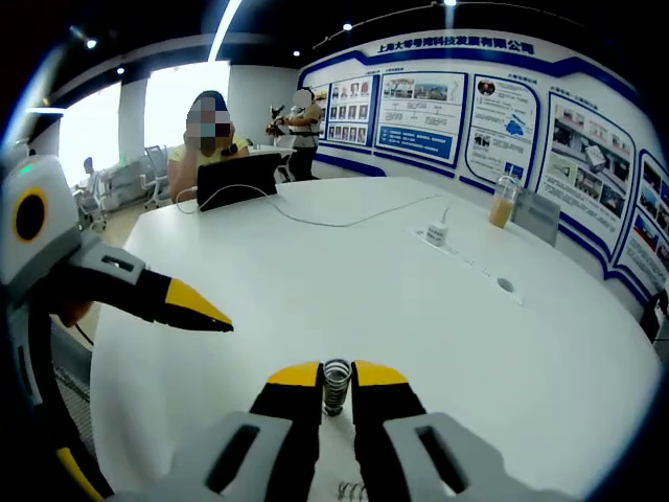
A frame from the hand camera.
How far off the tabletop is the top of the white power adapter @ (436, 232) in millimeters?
40 millimetres.
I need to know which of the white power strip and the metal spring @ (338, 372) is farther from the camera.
The white power strip.
